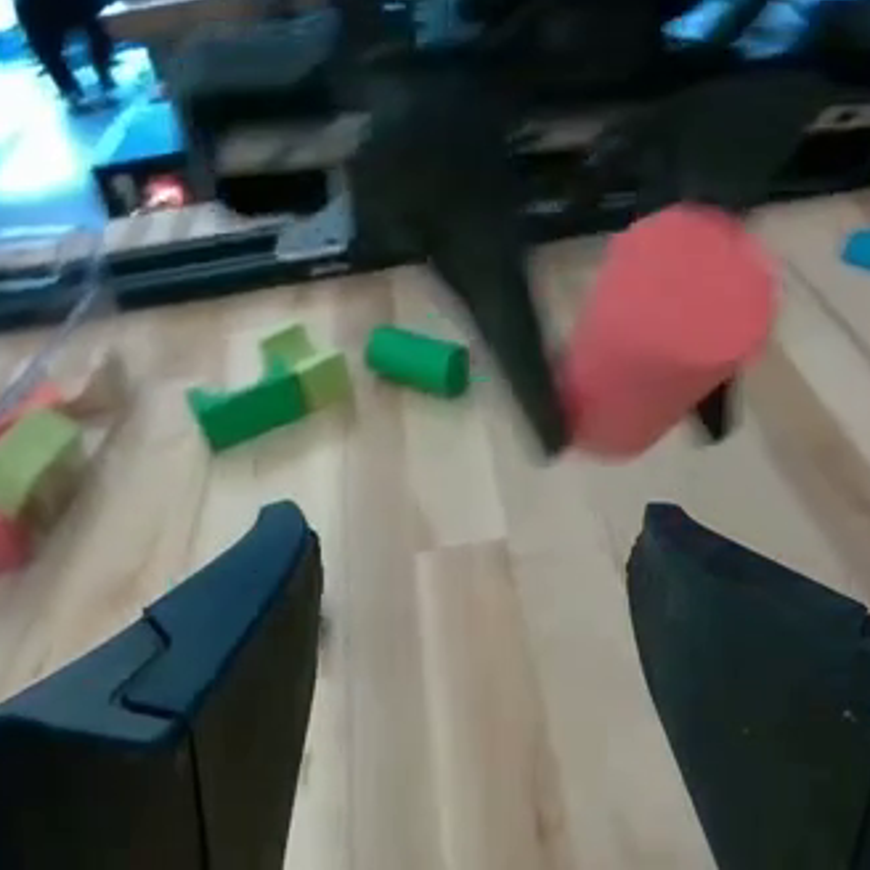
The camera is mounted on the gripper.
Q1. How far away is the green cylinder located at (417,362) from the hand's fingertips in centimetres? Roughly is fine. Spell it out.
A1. thirty-nine centimetres

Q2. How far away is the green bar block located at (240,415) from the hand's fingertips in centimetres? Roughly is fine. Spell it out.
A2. thirty-nine centimetres

